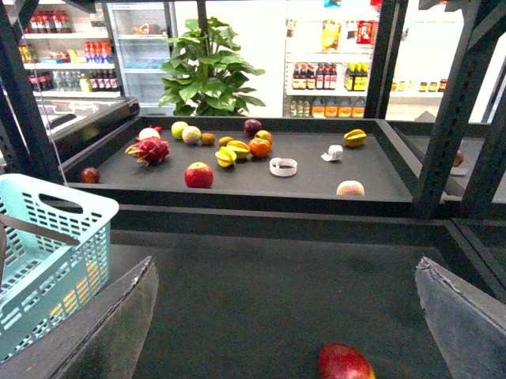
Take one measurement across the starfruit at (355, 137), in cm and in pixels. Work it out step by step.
Physical span ≈ 9.2 cm
Opposite edges: (345, 143), (365, 133)
Span in pixels = √((365 - 345)² + (143 - 133)²) = 22 px
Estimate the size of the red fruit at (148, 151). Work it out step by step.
Physical span ≈ 13.4 cm
Opposite edges: (133, 156), (167, 146)
Span in pixels = √((167 - 133)² + (156 - 146)²) = 35 px
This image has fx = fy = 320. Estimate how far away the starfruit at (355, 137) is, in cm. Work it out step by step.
Distance = focal length × physical span / span in pixels = 320 × 9.2 / 22 = 133.8 cm
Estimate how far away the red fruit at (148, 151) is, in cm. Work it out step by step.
Distance = focal length × physical span / span in pixels = 320 × 13.4 / 35 = 122.5 cm
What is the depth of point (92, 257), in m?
0.57
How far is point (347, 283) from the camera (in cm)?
67.4
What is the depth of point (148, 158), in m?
1.15
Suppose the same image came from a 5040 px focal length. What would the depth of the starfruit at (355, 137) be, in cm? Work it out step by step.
Distance = focal length × physical span / span in pixels = 5040 × 9.2 / 22 = 2107.6 cm
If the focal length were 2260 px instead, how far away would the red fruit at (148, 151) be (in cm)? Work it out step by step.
Distance = focal length × physical span / span in pixels = 2260 × 13.4 / 35 = 865.3 cm
